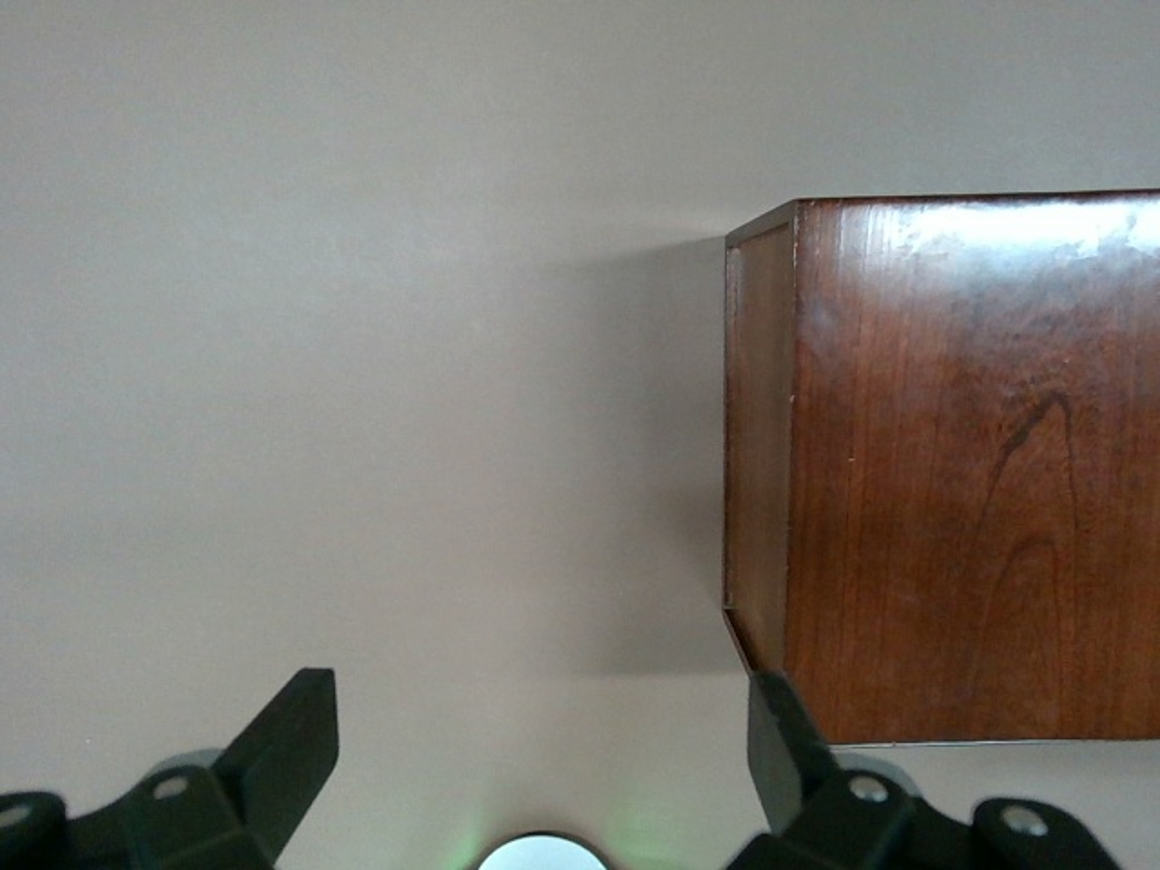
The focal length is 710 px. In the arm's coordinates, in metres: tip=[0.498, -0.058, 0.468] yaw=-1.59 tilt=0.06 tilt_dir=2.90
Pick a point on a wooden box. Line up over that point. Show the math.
Wooden box: at (945, 357)
Going straight down, the gripper lands at: (581, 433)
Gap right in the image ≈ 0.218 m
Gap up in the image ≈ 0.070 m
Image right, in the arm's axes = (cos(yaw), sin(yaw)) = (cos(-1.59), sin(-1.59)) = (-0.019, -1.000)
Image up, in the arm's axes = (-sin(yaw), cos(yaw)) = (1.000, -0.019)
Move = gap right · image right + gap up · image up = 0.218 · (-0.019, -1.000) + 0.070 · (1.000, -0.019) = (0.066, -0.219) m
Target = tip + move = (0.498, -0.058) + (0.066, -0.219) = (0.564, -0.277) m
Distance to move = √(0.066² + (-0.219)²) = 0.229 m
Already lined up (within 0.02 m)? 0.229 ≥ 0.02, so no
